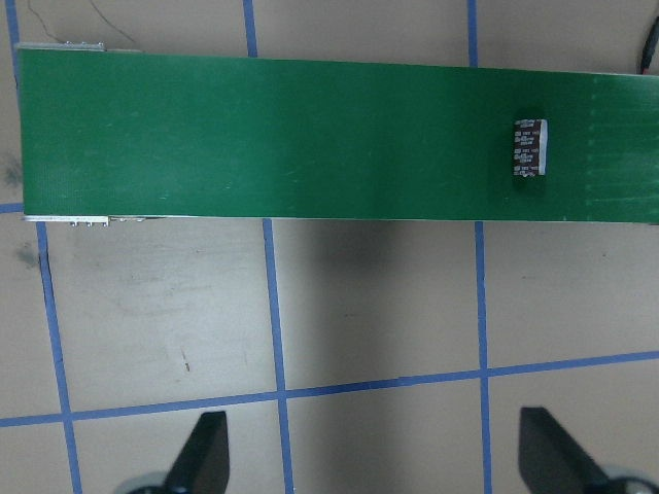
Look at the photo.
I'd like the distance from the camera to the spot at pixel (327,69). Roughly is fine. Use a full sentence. The range from the camera to the spot at pixel (327,69) is 45 centimetres.
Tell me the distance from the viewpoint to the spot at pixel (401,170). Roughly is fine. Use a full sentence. The depth of the spot at pixel (401,170) is 47 centimetres.
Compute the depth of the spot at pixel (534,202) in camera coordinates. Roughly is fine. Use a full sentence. Seen from the camera, the spot at pixel (534,202) lies at a depth of 48 centimetres.
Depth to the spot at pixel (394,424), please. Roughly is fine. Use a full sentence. From the viewpoint of this photo, the spot at pixel (394,424) is 57 centimetres away.
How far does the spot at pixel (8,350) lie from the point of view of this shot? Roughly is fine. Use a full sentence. The spot at pixel (8,350) has a depth from the camera of 52 centimetres.
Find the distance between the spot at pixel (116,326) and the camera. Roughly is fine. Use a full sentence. In this image, the depth of the spot at pixel (116,326) is roughly 53 centimetres.
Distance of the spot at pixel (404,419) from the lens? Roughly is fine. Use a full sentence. In this image, the depth of the spot at pixel (404,419) is roughly 57 centimetres.
